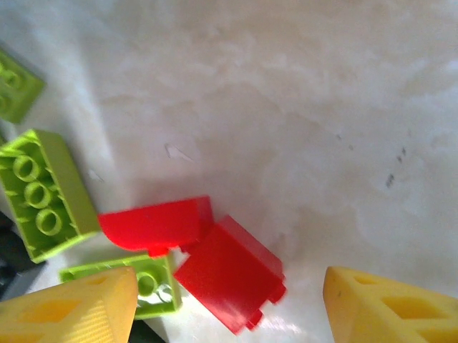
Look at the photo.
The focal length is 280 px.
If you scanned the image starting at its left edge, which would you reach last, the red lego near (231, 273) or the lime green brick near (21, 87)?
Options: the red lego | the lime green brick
the red lego

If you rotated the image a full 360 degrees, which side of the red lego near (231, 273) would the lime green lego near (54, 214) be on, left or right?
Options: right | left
left

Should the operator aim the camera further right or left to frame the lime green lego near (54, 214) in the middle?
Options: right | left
left

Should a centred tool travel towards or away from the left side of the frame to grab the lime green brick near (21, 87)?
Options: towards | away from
towards

